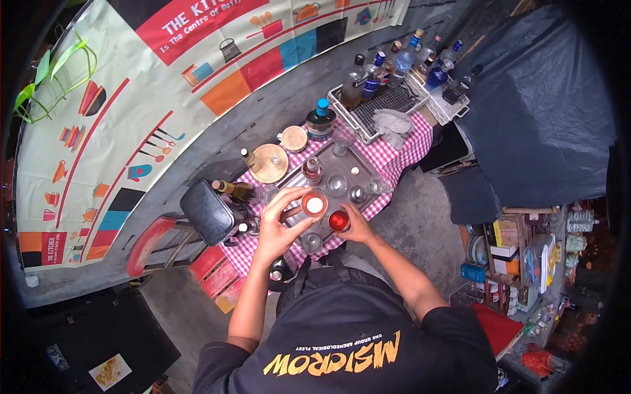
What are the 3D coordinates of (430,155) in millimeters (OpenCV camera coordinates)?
(934, -286, 1413)

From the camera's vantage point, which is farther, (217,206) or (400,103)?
(400,103)

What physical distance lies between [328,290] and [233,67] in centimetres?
51.5

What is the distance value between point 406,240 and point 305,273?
1290 millimetres

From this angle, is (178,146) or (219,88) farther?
(178,146)

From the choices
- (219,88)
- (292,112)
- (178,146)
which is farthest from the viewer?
(292,112)

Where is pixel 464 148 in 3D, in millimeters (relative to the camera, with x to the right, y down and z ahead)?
(997, -279, 1049)

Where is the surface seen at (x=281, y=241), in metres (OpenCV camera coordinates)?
(-0.061, 0.093, 0.361)

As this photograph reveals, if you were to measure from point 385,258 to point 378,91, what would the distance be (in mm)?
705

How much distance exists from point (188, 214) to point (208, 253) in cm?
62.1

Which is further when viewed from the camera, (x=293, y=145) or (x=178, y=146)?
(x=293, y=145)

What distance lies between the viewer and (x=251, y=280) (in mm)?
365

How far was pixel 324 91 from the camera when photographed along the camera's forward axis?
0.72 metres

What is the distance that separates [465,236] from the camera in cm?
153.2

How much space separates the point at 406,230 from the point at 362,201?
37.70 inches

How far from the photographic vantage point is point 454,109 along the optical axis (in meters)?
0.83

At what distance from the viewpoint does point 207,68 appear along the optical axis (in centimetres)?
30.4

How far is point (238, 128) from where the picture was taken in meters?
0.57

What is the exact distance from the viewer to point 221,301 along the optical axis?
1.01m

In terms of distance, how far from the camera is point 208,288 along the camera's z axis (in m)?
1.02

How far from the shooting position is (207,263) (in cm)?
103.6

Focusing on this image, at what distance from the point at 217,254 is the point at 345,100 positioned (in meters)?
1.04

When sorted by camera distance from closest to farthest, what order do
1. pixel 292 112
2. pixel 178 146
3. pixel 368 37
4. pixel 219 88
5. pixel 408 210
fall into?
pixel 219 88 → pixel 178 146 → pixel 368 37 → pixel 292 112 → pixel 408 210
